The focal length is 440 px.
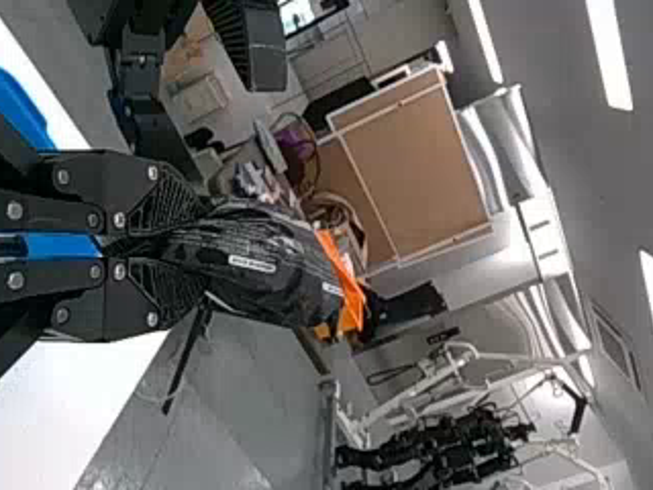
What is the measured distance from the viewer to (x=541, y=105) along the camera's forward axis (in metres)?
3.925

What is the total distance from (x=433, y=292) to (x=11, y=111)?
16.161ft

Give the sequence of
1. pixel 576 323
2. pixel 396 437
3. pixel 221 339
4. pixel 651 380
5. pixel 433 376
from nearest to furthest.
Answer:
pixel 221 339
pixel 396 437
pixel 433 376
pixel 651 380
pixel 576 323

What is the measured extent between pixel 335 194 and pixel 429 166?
0.793 meters

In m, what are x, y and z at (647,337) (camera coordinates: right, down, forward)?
(2.881, 0.835, 3.822)

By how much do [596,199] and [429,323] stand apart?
7.062 ft

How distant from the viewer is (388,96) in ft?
11.071

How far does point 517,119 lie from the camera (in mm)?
4131

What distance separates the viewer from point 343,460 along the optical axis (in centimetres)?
298.3

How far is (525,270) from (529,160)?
4.198 feet

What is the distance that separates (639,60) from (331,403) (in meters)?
3.020

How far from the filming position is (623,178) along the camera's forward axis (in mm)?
3135

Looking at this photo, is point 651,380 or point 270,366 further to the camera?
point 651,380

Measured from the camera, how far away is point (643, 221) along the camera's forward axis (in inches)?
123.01

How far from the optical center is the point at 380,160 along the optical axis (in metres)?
3.528

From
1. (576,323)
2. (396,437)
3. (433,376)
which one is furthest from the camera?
(576,323)

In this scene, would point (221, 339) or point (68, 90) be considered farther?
point (221, 339)

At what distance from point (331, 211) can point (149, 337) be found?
268.9 cm

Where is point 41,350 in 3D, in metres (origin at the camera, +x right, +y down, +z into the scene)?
(-0.327, 0.121, 0.521)

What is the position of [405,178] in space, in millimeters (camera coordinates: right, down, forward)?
(641, -539, 3582)

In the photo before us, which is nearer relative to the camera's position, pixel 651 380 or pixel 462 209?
pixel 462 209

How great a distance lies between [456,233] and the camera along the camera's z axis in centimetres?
375.7

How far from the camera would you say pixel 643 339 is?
3939 millimetres
